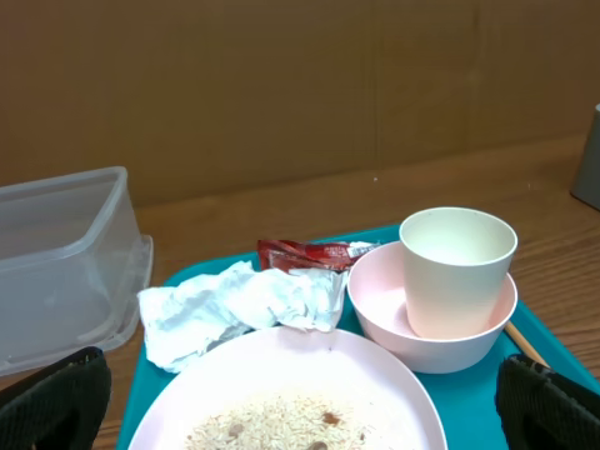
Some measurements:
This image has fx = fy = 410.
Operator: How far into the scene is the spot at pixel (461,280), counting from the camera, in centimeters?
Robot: 25.0
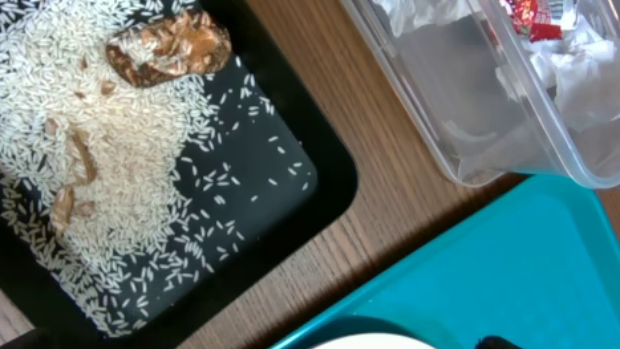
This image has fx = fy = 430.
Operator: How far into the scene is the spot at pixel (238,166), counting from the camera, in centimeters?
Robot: 26.5
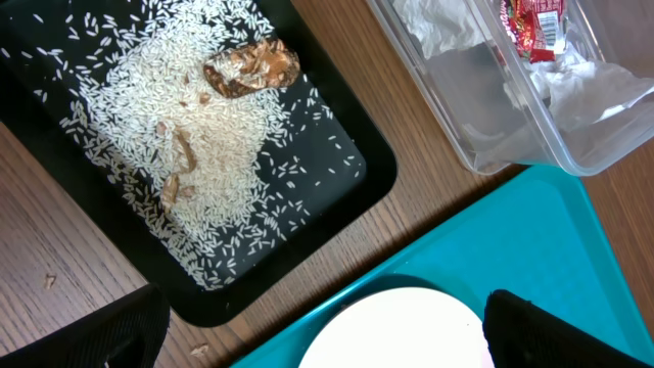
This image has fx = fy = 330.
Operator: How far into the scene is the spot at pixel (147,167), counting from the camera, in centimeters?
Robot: 24.2
